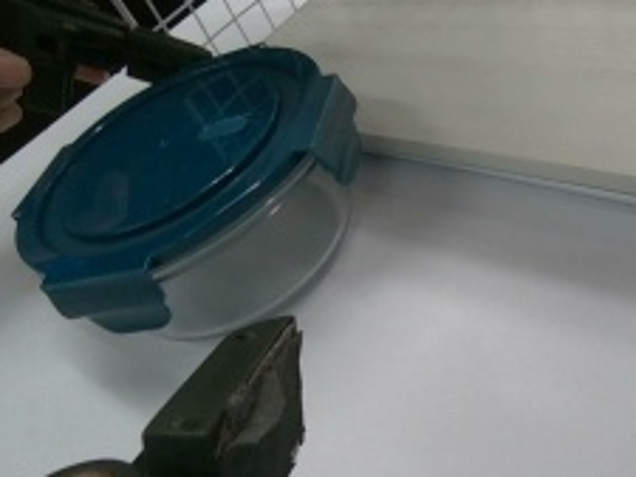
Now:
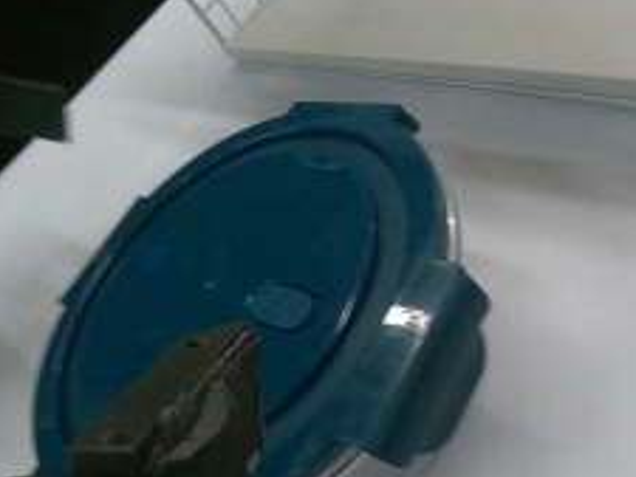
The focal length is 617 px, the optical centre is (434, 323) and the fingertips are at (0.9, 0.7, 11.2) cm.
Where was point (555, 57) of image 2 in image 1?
[512, 142]
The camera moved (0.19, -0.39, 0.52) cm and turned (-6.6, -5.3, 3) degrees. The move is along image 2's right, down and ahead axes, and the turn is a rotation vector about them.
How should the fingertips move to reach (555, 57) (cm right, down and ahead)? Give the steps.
In image 1: (512, 142)
Lens distortion: small
Corrected for the turn = (512, 142) rotated by (6.6, 5.3, -3) degrees = (563, 52)
Disparity in x = 563 - 555 = 8 px, too small to triangulate
Depth by eye ≈ 25.6 cm
Right of the camera = (x - centre x) * depth / focal length = (555 - 434) * 25.6 / 617 = 5.0 cm
Down from the camera = (y - centre y) * depth / focal length = (57 - 323) * 25.6 / 617 = -11.0 cm
From the fingertips = (right, down, depth) - fingertips = (5.0, -11.0, 25.6) - (0.9, 0.7, 11.2) = (4.1, -11.7, 14.4) cm
Between the fingers? no
